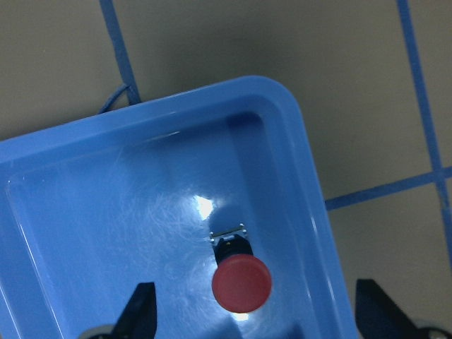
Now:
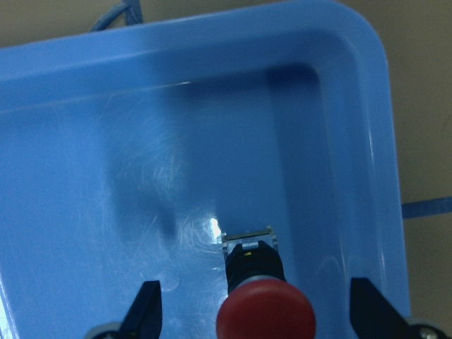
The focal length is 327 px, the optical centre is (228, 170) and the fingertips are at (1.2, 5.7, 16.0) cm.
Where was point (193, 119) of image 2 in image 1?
[181, 156]
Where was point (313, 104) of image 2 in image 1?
[260, 136]
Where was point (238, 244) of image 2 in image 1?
[221, 238]
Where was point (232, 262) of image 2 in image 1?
[218, 250]
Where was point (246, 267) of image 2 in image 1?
[227, 252]
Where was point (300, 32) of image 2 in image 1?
[242, 97]
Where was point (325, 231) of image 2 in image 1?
[279, 222]
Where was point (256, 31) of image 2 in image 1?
[214, 100]
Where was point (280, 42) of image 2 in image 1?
[231, 103]
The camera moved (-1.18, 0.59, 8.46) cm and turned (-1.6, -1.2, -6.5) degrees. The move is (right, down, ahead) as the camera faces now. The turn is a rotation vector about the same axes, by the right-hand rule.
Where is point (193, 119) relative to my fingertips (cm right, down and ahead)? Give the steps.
Match in image 1: (181, 156)
Lens distortion: small
With the camera's turn undone = (181, 156) rotated by (1.6, 1.2, 6.5) degrees = (190, 142)
Disparity in y = 142 − 119 = 23 px
Pixels from centre = 142 − 170 = -28 px
Depth = (focal length × move down − pixels from centre × move ahead) ÷ disparity = (327 × 0.59 − (-28) × 8.46) ÷ 23 = (192.93 − (-236.88)) ÷ 23 = 429.81 ÷ 23 = 18.7 cm
Right of the camera = (x − centre x) × depth ÷ focal length = (193 − 228) × 18.7 ÷ 327 = -2.0 cm
Down from the camera = (y − centre y) × depth ÷ focal length = (119 − 170) × 18.7 ÷ 327 = -2.9 cm
From the fingertips = (right, down, depth) − fingertips = (-2.0, -2.9, 18.7) − (1.2, 5.7, 16.0) = (-3.2, -8.6, 2.7) cm
Would the fingertips close on that exact spot? no
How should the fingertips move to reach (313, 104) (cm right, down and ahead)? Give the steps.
Match in image 1: (260, 136)
Lens distortion: small
With the camera's turn undone = (260, 136) rotated by (1.6, 1.2, 6.5) degrees = (271, 131)
Disparity in x = 271 − 313 = -42 px
Pixels from centre = 271 − 228 = 43 px
Depth = (focal length × move right − pixels from centre × move ahead) ÷ disparity = (327 × (-1.18) − 43 × 8.46) ÷ (-42) = (-385.86 − 363.78) ÷ (-42) = -749.64 ÷ (-42) = 17.8 cm
Right of the camera = (x − centre x) × depth ÷ focal length = (313 − 228) × 17.8 ÷ 327 = 4.6 cm
Down from the camera = (y − centre y) × depth ÷ focal length = (104 − 170) × 17.8 ÷ 327 = -3.6 cm
From the fingertips = (right, down, depth) − fingertips = (4.6, -3.6, 17.8) − (1.2, 5.7, 16.0) = (3.4, -9.3, 1.8) cm
Would the fingertips close on that exact spot? no
